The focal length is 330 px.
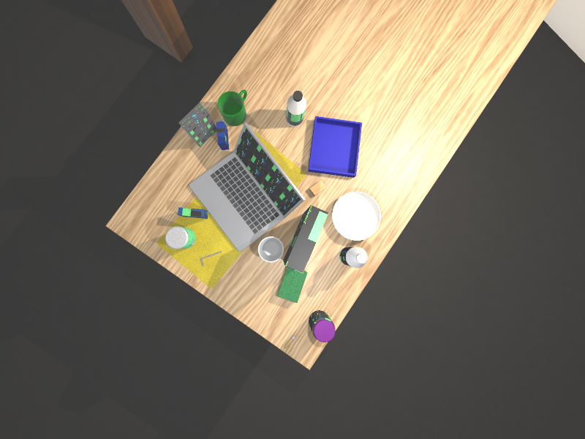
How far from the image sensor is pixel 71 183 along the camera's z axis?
77.08 inches

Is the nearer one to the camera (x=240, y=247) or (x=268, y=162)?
(x=268, y=162)

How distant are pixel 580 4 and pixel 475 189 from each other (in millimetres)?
1215

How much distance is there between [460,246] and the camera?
203.6cm

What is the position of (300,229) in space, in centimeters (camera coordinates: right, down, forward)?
(2.3, 2.7, 91.7)

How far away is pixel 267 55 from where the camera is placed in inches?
48.69

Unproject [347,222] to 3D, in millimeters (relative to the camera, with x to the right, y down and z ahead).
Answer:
(200, 12, 1203)

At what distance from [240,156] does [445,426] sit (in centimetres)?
196.8

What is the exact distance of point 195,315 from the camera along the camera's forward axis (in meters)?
1.938

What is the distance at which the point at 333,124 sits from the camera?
1.227 m

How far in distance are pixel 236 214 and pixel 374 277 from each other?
1.134 metres

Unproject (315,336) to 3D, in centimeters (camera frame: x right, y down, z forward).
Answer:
(7.2, 36.3, 103.4)

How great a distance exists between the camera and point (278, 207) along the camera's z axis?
116.9cm

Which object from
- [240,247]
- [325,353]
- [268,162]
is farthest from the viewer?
[325,353]

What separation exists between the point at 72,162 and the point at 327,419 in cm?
212.7

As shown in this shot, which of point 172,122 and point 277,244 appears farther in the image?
point 172,122

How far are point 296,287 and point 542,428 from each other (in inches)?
77.89

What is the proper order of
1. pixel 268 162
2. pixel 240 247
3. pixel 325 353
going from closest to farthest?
1. pixel 268 162
2. pixel 240 247
3. pixel 325 353

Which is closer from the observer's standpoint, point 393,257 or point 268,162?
point 268,162

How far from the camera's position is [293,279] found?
114.7cm

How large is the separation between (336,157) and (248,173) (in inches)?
12.81

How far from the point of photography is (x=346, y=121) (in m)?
1.194

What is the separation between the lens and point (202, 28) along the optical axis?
6.751 feet
